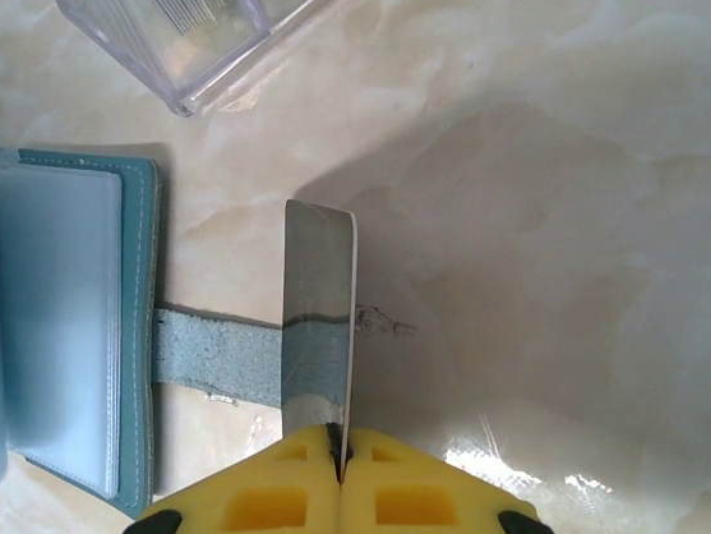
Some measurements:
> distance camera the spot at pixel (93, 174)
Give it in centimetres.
It's 12.7 centimetres away.
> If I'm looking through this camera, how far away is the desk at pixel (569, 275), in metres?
Approximately 0.102 metres.
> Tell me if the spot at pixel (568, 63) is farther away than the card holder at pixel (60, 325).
No.
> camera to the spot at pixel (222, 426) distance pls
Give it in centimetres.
I'd say 13.9 centimetres.
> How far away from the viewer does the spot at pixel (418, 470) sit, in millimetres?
Approximately 73 millimetres.
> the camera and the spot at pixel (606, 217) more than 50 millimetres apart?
Yes.
